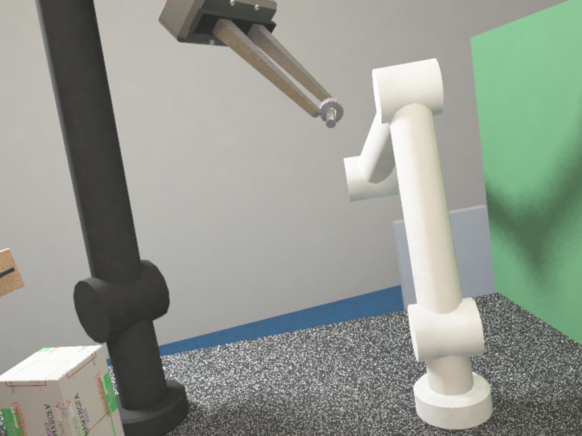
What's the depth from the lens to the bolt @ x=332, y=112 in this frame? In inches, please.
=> 16.5
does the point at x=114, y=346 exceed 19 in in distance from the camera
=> yes
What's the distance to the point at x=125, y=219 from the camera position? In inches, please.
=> 26.8
